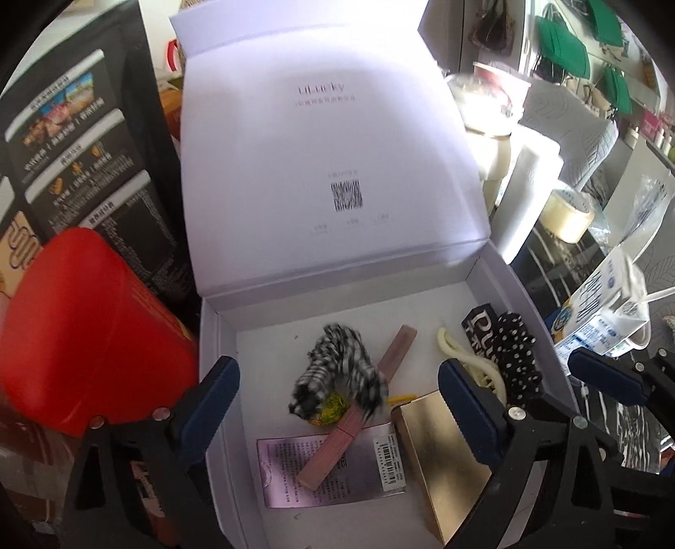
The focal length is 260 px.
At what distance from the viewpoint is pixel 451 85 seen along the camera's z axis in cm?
16.4

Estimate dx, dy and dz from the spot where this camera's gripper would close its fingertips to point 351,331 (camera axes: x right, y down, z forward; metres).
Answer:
(0.010, -0.004, 0.042)

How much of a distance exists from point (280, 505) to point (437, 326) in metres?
0.18

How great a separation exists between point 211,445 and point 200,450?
0.06 meters

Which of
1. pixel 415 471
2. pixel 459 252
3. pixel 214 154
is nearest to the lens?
pixel 415 471

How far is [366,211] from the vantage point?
165mm

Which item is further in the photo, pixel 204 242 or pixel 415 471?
pixel 204 242

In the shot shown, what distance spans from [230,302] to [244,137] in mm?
117

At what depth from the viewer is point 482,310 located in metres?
0.18

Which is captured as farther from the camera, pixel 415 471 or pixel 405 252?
pixel 405 252

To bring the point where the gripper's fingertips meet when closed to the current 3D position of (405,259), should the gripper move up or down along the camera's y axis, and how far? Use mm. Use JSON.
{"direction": "up", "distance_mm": 53}

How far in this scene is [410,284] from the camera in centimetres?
20.2

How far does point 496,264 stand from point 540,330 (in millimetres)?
63

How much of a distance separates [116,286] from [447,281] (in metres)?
0.23

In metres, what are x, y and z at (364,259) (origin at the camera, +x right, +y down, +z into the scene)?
(0.019, -0.018, 0.170)

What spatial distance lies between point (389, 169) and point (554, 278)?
0.780 feet

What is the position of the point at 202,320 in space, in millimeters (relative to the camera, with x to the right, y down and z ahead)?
(-86, 22, 150)

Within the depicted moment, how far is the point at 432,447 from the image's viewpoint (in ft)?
0.38

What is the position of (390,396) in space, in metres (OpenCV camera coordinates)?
(0.038, 0.078, 0.170)

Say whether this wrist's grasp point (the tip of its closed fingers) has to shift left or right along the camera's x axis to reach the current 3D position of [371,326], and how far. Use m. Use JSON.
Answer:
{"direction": "right", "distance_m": 0.028}

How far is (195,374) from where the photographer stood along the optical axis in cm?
13.1

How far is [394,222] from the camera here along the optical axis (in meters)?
0.17

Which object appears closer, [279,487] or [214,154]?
[279,487]

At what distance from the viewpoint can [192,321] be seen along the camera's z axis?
0.20m

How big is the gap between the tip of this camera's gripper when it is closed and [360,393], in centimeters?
3.3

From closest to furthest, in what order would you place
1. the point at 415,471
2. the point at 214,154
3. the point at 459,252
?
the point at 415,471
the point at 214,154
the point at 459,252

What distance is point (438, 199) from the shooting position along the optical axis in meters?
0.17
